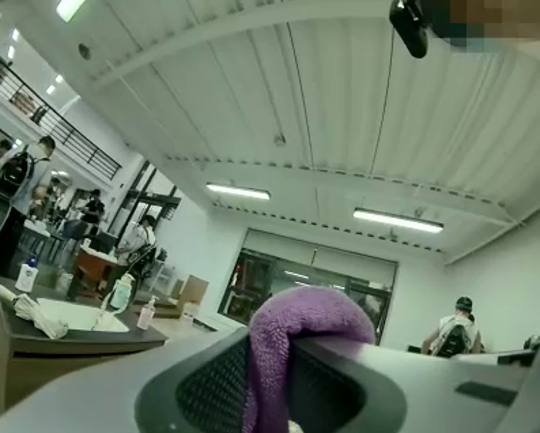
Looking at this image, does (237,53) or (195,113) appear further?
(195,113)

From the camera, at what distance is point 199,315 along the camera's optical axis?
419.1 centimetres

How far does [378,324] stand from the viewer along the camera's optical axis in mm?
3621

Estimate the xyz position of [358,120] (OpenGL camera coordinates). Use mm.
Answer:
(844, 917, -1813)

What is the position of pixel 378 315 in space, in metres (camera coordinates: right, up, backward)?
(2.255, -1.988, -3.711)

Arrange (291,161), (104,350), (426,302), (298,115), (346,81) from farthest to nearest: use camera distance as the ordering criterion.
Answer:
(426,302) → (291,161) → (298,115) → (346,81) → (104,350)

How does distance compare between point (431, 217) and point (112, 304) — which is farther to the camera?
point (431, 217)

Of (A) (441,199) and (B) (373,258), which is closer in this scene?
(A) (441,199)

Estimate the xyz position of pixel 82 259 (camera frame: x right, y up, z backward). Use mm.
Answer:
(-2779, -604, -2334)

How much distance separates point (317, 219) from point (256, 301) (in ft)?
7.374

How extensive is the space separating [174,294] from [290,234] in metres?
3.075

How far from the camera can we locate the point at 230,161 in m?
3.164

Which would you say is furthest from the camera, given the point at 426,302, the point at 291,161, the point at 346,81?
the point at 426,302

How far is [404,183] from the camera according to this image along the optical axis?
2.335m

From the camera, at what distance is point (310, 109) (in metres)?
1.887

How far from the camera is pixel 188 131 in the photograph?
2.736 m

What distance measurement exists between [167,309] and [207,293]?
0.964 meters

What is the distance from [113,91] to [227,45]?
1.984m

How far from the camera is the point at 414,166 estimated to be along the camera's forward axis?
204.3 cm

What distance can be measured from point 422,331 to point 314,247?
285.5 cm

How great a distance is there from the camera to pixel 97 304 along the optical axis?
3.025ft

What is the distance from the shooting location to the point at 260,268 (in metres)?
4.629

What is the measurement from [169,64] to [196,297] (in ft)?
14.211
